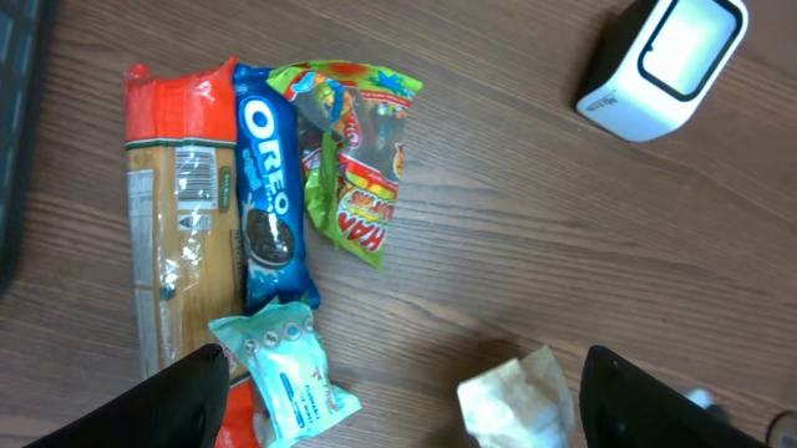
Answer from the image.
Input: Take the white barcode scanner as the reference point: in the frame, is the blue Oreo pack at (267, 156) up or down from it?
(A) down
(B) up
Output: (A)
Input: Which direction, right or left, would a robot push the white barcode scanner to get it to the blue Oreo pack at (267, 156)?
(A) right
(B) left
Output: (B)
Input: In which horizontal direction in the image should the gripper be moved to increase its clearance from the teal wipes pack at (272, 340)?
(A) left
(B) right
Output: (B)
